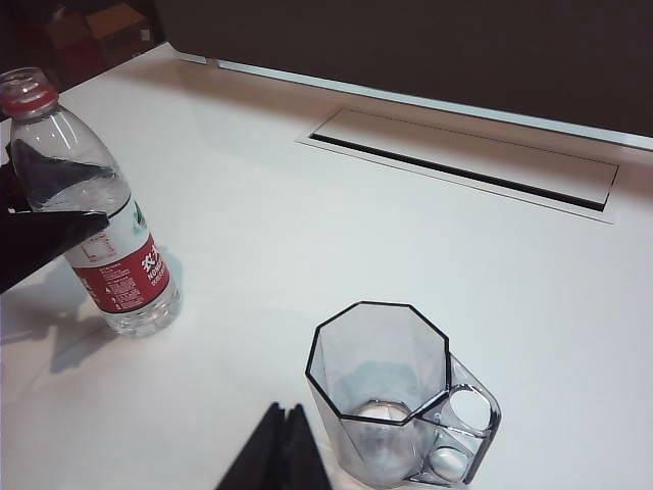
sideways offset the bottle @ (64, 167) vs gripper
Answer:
0.169m to the left.
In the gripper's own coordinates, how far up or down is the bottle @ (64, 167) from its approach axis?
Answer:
0.034m down.
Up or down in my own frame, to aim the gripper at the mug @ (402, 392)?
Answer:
Down.
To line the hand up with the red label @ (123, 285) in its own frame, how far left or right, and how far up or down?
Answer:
0.158m to the left, 0.135m down.
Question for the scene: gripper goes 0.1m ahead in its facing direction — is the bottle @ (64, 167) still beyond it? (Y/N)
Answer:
Y.
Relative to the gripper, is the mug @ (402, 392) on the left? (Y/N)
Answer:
N.
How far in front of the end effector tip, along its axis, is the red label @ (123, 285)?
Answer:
0.226m.
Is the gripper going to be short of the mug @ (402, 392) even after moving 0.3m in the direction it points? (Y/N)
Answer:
N.
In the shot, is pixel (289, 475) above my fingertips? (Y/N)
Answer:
N.
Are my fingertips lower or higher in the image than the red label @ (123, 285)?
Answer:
Lower.
